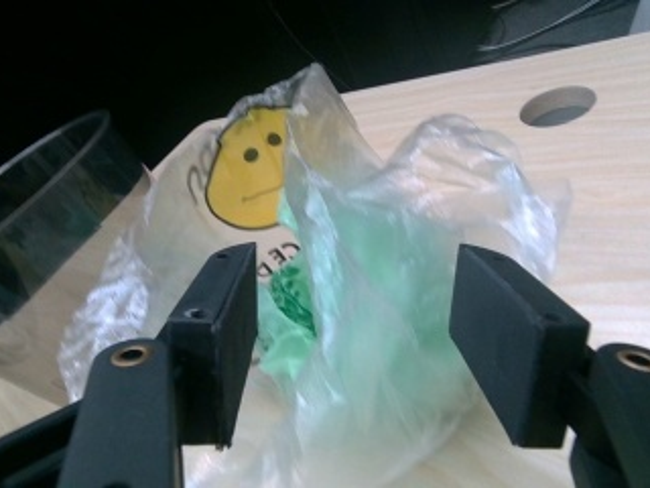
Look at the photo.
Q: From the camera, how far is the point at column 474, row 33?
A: ~71.4 inches
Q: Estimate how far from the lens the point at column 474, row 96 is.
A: ~15.2 inches
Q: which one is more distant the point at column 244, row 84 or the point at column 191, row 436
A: the point at column 244, row 84
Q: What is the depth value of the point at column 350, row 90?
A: ~65.1 inches
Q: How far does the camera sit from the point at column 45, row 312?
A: ~8.4 inches
